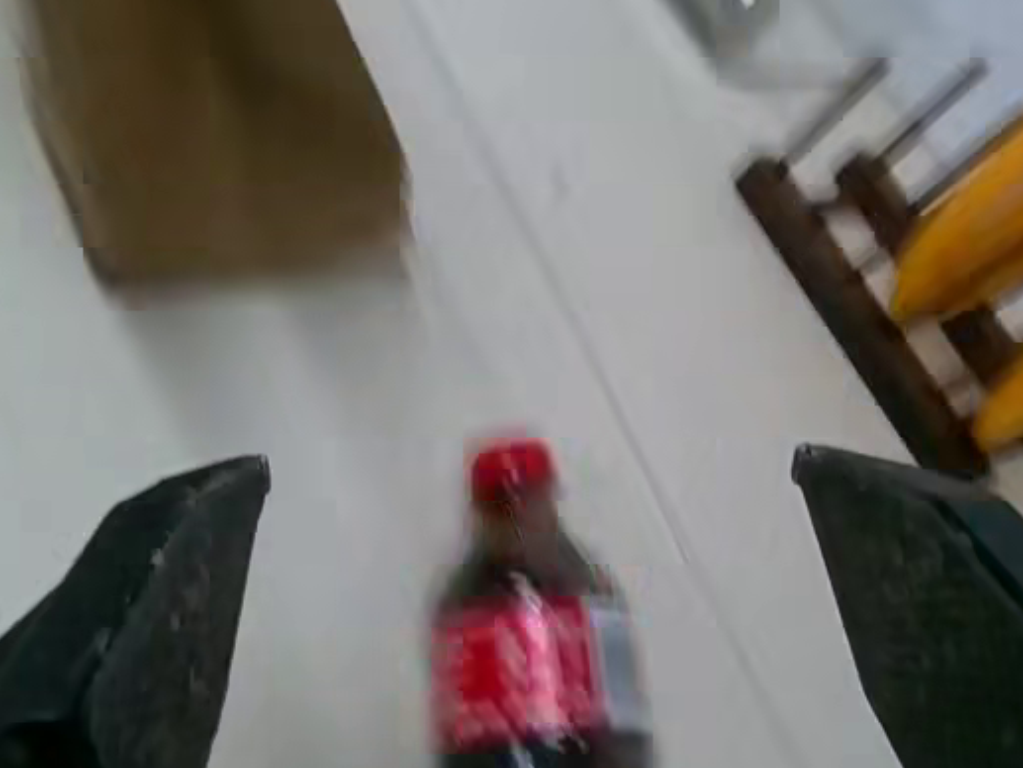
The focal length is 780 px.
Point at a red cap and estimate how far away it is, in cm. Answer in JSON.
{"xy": [513, 466], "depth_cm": 21.2}
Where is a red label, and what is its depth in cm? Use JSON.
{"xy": [513, 664], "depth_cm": 17.5}
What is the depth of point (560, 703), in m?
0.17
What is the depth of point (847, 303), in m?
0.42
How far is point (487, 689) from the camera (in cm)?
17.5
